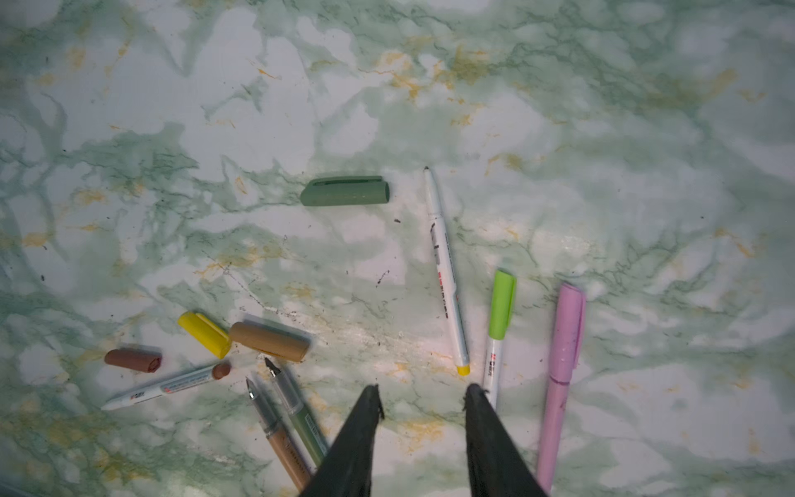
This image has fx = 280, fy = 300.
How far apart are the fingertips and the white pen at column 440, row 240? 9.7 centimetres
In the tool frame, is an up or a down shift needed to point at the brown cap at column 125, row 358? down
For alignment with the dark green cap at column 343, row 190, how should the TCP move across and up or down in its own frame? 4.6 centimetres left, 3.6 centimetres up
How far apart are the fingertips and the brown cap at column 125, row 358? 26.6 centimetres
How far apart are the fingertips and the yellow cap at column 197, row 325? 20.0 centimetres
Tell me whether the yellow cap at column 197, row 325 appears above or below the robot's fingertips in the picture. above
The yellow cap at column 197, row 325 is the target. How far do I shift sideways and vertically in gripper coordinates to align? 16.5 centimetres left, 5.7 centimetres down
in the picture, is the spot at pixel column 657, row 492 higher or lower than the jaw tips lower
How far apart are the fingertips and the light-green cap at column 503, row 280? 9.8 centimetres
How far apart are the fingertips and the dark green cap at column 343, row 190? 12.3 centimetres
